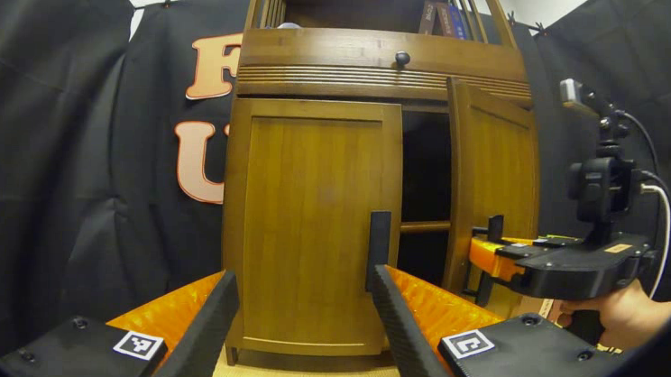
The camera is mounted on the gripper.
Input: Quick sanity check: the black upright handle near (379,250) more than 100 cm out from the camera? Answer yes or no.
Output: no
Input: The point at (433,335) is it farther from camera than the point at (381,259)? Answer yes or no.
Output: no
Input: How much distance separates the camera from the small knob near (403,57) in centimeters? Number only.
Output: 43.3
